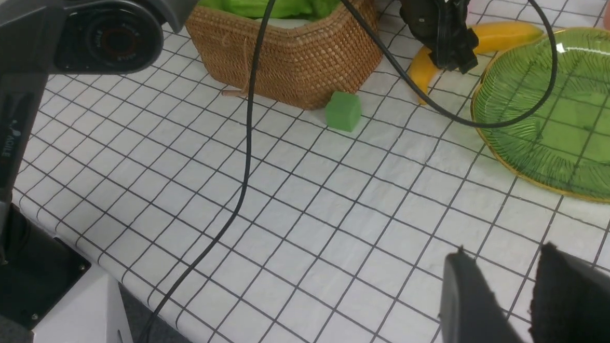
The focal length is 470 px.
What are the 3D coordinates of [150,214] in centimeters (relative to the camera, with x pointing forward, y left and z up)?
(61.1, 19.7, -5.5)

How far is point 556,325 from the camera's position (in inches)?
4.06

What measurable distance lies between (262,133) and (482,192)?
29.8 centimetres

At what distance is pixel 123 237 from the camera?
60.0cm

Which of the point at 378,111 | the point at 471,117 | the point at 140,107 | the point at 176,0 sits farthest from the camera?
the point at 140,107

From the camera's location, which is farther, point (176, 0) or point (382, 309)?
point (382, 309)

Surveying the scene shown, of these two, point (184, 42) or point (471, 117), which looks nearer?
point (471, 117)

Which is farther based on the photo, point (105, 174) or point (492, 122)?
point (105, 174)

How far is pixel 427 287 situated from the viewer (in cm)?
46.5

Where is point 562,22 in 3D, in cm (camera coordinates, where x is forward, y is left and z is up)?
(64.2, -35.5, 20.6)

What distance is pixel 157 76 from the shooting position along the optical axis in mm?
791

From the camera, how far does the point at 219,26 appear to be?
0.615m

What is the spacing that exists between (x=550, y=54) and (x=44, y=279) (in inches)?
26.20

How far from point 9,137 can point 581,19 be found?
0.692 m

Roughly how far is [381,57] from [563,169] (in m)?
0.294

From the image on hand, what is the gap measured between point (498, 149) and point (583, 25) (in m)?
0.254

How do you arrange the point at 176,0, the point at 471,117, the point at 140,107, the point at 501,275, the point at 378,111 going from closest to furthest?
the point at 176,0 < the point at 501,275 < the point at 471,117 < the point at 378,111 < the point at 140,107

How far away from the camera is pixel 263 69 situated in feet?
2.057

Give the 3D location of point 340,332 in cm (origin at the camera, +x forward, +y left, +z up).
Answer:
(45.9, -3.5, -15.8)

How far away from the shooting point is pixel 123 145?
0.706m

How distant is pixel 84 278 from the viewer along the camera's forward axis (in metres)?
0.594

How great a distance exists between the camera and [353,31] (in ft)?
1.909

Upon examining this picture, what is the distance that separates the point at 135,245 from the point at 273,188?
7.16 inches
